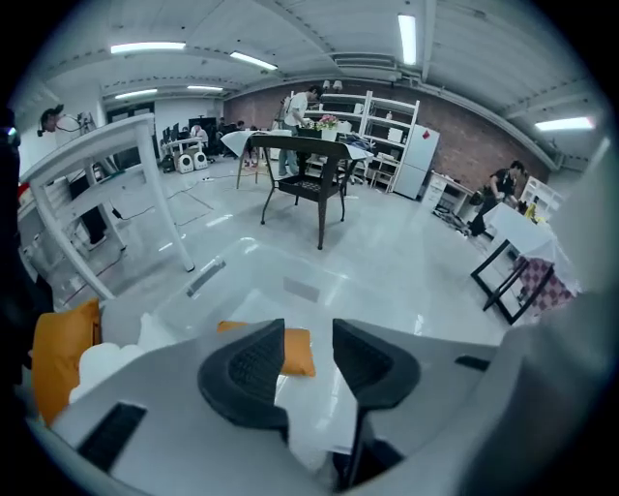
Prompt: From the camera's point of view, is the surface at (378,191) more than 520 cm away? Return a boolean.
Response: false

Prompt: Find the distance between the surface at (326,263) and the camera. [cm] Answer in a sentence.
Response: Seen from the camera, the surface at (326,263) lies at a depth of 93.4 cm.

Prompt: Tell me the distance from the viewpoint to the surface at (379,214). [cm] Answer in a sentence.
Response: In camera coordinates, the surface at (379,214) has a depth of 171.3 cm.

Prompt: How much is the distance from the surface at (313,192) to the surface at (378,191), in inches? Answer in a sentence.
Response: distance from the surface at (313,192) to the surface at (378,191) is roughly 94.9 in

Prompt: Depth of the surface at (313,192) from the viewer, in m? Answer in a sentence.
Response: The surface at (313,192) lies at roughly 0.917 m from the camera.

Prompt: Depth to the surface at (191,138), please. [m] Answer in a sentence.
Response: The range from the camera to the surface at (191,138) is 2.584 m.

